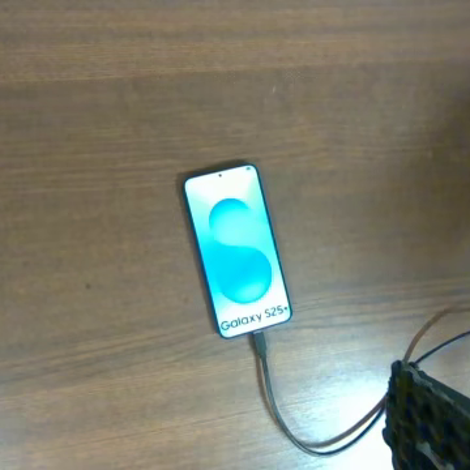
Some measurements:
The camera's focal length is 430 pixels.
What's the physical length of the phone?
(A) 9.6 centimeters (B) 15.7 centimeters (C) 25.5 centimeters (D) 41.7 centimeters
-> B
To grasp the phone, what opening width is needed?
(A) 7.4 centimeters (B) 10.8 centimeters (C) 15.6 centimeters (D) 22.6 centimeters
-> A
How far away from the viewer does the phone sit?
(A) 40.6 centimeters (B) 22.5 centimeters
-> A
